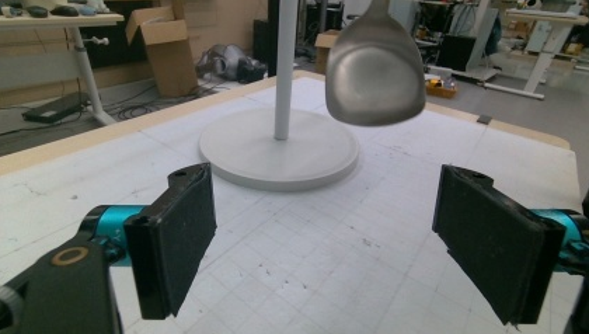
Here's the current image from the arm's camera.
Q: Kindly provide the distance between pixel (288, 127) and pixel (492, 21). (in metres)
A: 3.90
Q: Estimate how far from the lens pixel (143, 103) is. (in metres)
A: 2.17
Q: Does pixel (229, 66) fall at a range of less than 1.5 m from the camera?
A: No
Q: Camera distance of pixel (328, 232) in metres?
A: 0.28
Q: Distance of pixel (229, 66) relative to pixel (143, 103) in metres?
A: 0.76
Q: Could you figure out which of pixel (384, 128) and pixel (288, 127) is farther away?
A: pixel (384, 128)
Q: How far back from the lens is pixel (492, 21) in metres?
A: 3.27
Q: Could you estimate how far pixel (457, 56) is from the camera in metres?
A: 3.29
